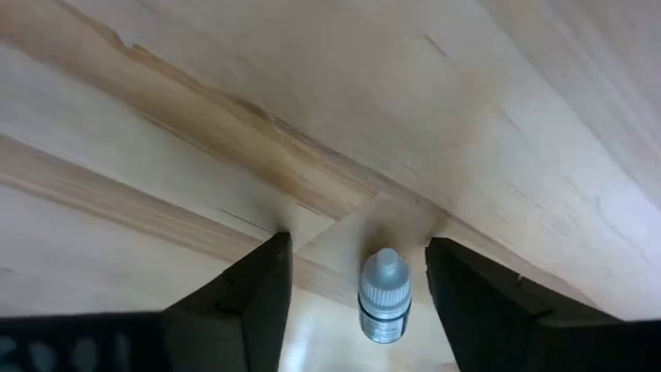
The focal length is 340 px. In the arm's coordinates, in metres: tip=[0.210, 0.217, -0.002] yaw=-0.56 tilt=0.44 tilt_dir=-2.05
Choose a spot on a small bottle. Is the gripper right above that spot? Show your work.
Small bottle: at (384, 288)
Going straight down, the gripper lands at: (364, 247)
Error right in the image ~ 0.004 m
Error up in the image ~ 0.000 m
Image right, in the arm's axes = (cos(yaw), sin(yaw)) = (cos(-0.56), sin(-0.56)) = (0.847, -0.531)
Image up, in the arm's axes = (-sin(yaw), cos(yaw)) = (0.531, 0.847)
Move = error right * image right + error up * image up = 0.004 * (0.847, -0.531) + 0.000 * (0.531, 0.847) = (0.003, -0.002) m
New position = tip + move = (0.210, 0.217) + (0.003, -0.002) = (0.213, 0.215) m
Length of the move = sqrt(0.003**2 + (-0.002)**2) = 0.004 m
Lined up (within 0.02 m)? 0.004 < 0.02, so yes
